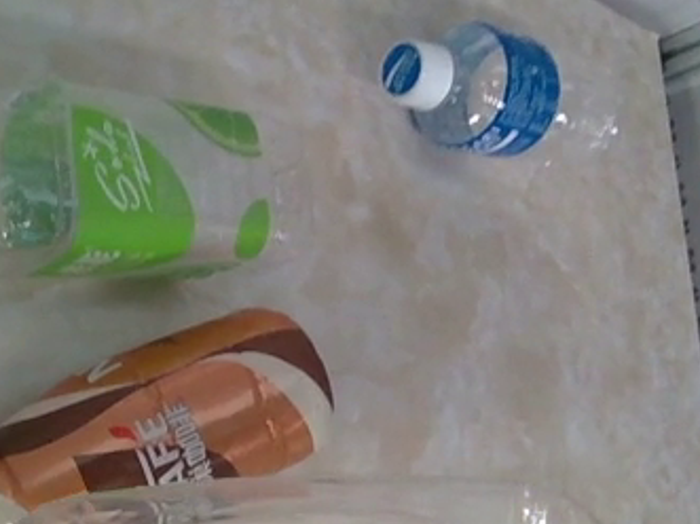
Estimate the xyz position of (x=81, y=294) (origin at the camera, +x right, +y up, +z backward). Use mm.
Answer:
(-97, -12, -296)

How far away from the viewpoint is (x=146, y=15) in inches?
13.65

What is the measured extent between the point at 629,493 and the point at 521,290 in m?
0.153

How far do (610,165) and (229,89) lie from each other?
329mm

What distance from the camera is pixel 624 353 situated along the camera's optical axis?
0.557m

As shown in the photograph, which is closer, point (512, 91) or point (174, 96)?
point (174, 96)

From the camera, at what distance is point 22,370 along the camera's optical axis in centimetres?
27.3

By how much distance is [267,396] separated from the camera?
0.873ft

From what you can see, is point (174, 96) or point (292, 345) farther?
point (174, 96)

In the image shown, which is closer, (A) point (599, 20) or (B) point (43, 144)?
(B) point (43, 144)

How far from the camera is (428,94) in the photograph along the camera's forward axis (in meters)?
0.402

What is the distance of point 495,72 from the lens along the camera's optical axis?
0.412m

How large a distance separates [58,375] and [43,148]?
0.084 metres

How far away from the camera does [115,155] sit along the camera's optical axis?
0.252 m

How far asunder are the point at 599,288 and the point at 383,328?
0.691 ft

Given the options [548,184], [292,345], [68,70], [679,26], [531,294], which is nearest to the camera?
[292,345]

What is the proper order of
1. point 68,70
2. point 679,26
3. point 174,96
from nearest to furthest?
1. point 68,70
2. point 174,96
3. point 679,26

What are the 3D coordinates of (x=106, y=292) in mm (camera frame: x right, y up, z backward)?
(-90, -11, -303)

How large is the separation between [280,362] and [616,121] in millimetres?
431

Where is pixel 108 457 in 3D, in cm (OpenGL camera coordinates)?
(-7.0, -5.6, -23.3)

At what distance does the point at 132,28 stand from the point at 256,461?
0.186m

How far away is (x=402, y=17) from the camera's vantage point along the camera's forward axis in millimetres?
470

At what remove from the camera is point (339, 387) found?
373 mm
